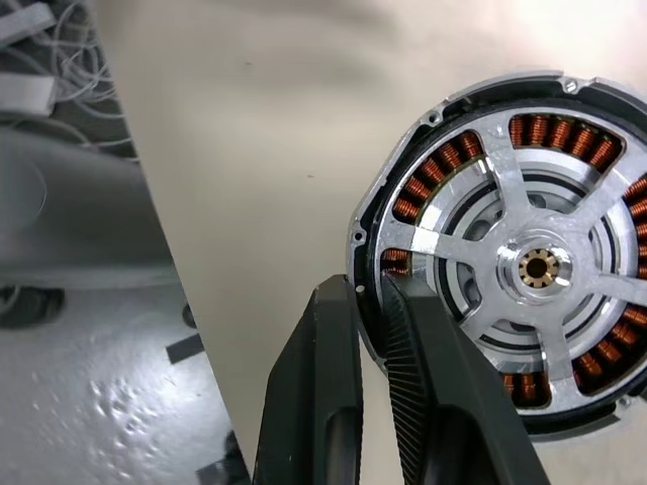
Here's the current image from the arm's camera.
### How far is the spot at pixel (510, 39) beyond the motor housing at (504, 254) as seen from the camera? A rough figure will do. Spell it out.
Seven centimetres.

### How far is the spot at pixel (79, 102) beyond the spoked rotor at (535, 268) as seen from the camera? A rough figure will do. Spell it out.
Seventy-one centimetres.

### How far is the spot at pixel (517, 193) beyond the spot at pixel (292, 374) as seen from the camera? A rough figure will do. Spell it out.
Two centimetres.

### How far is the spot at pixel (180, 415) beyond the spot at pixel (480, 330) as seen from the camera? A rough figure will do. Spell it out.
Sixty-six centimetres.

